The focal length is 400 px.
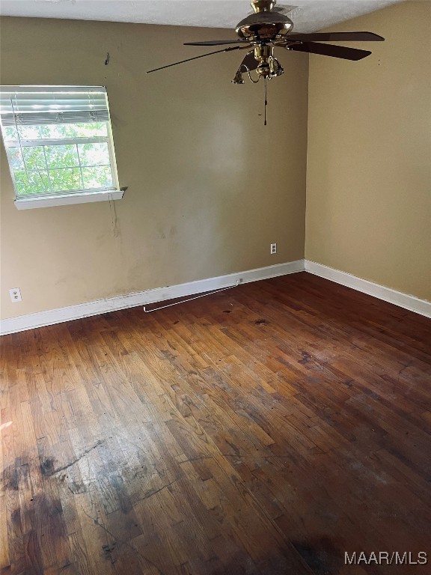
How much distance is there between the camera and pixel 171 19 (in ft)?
10.5

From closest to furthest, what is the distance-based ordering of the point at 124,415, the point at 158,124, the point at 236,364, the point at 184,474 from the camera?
the point at 184,474 < the point at 124,415 < the point at 236,364 < the point at 158,124

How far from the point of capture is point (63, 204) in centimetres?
340

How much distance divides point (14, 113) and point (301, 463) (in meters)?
3.16

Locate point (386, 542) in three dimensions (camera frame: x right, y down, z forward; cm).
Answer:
(67, 100, 158)

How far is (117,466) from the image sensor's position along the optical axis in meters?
2.02

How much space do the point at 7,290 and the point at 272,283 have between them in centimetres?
261

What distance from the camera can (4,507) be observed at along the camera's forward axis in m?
1.82

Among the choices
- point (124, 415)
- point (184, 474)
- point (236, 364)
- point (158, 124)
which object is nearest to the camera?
point (184, 474)

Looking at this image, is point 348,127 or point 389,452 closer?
point 389,452

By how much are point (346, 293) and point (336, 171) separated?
1245mm

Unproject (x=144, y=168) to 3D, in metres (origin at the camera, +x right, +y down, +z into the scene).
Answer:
(-0.65, -1.08, 3.64)

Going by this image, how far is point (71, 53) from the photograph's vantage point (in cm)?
315

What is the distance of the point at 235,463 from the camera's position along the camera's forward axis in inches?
79.2

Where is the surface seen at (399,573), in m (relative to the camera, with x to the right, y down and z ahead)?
(0.67, 1.05, 1.47)

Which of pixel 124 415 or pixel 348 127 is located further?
pixel 348 127

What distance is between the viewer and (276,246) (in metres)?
4.53

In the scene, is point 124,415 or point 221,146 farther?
point 221,146

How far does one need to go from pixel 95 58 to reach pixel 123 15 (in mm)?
397

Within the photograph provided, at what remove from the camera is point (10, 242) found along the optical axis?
10.9ft

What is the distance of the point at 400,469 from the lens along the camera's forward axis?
75.4 inches

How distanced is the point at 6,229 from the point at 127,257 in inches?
41.0

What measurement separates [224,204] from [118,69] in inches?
59.9
